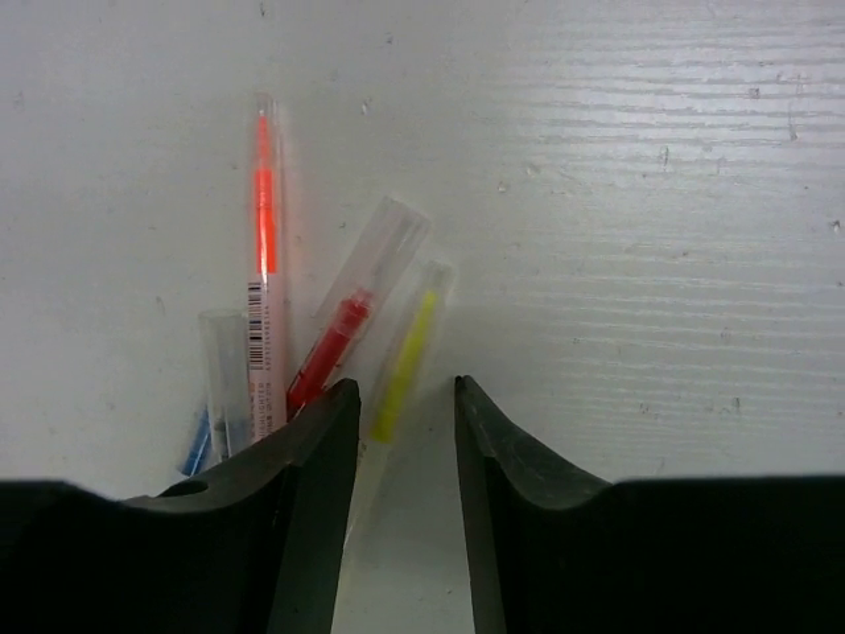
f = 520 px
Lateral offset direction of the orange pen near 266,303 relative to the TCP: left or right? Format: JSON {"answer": "left"}
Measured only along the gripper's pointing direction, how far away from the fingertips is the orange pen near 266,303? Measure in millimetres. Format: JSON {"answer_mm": 18}
